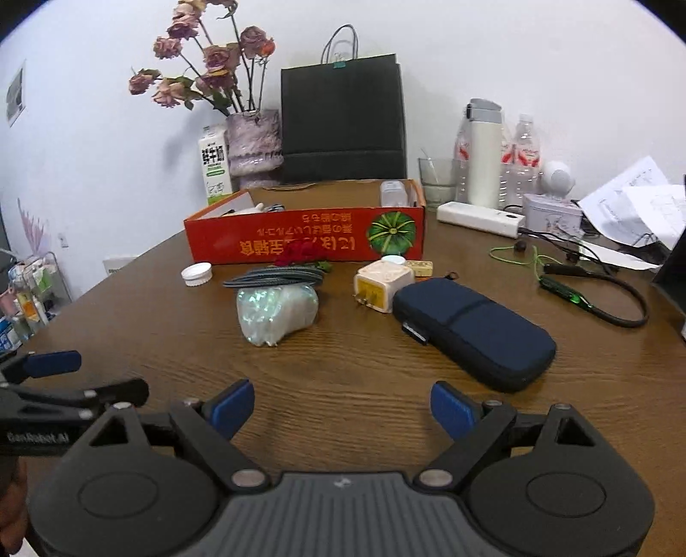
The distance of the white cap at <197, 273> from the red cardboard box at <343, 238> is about 0.189 m.
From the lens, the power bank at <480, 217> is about 0.474 m away.
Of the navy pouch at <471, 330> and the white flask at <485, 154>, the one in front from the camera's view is the navy pouch.
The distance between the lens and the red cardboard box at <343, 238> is 0.384 m.
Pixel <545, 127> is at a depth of 0.515 m.
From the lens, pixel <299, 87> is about 0.534 m away.
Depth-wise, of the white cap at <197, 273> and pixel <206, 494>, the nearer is pixel <206, 494>.
